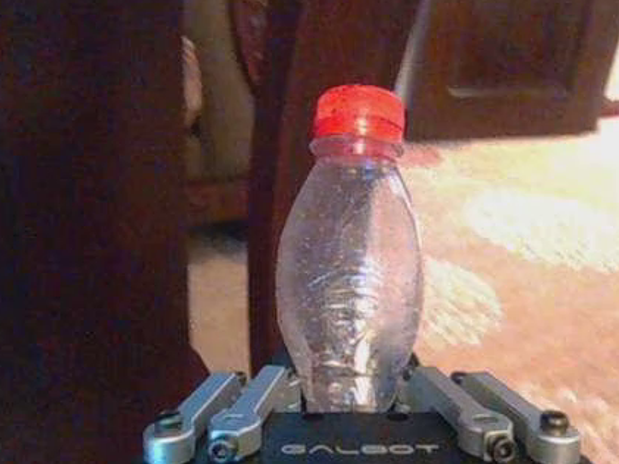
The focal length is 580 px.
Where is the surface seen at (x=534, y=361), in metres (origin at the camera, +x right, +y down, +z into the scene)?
(0.375, 0.217, 0.950)

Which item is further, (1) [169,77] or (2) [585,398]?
(2) [585,398]

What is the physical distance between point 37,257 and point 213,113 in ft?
1.64

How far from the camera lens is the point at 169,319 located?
73.7 cm

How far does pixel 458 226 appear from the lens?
1399 mm

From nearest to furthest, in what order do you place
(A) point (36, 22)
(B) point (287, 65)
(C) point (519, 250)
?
(B) point (287, 65) < (A) point (36, 22) < (C) point (519, 250)

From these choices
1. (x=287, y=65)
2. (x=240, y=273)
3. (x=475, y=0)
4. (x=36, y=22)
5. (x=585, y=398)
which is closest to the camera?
(x=287, y=65)

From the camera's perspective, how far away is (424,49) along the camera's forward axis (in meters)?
1.80

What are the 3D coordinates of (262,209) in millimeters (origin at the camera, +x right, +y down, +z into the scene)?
(-27, -13, 333)

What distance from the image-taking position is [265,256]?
35.2 centimetres

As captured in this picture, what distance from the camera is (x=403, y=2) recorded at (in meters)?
0.29

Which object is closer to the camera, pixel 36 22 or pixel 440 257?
pixel 36 22

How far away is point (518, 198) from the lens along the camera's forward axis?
159.8cm

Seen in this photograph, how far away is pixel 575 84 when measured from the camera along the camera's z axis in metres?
2.07

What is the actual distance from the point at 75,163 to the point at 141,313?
20.7 cm

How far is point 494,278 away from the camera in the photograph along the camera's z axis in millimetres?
1189

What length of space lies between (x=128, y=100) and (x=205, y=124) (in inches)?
17.51

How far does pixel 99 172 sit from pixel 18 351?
0.742 ft

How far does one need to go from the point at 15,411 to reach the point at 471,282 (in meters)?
0.84

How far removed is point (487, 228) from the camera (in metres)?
1.41

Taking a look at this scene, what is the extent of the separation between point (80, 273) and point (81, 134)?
163 millimetres

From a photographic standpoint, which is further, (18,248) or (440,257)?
(440,257)

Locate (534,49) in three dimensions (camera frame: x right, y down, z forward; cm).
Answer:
(76.3, -62.1, 192.8)
